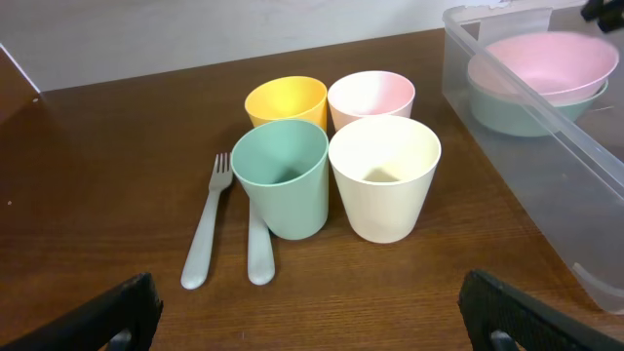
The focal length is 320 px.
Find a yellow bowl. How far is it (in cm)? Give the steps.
Pixel: (291, 97)
Edge pixels: (246, 99), (326, 104)
Span in pixels = √((326 - 246)² + (104 - 99)²) = 80 px
True span ≈ 7.9 cm
Distance = focal length · true span / span in pixels = 320 · 7.9 / 80 = 31.6 cm
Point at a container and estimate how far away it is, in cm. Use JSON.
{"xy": [560, 169], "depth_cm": 21.4}
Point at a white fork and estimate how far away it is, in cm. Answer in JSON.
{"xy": [198, 258], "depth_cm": 27.2}
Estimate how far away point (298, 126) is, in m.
0.266
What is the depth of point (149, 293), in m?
0.091
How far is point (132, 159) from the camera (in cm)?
41.3
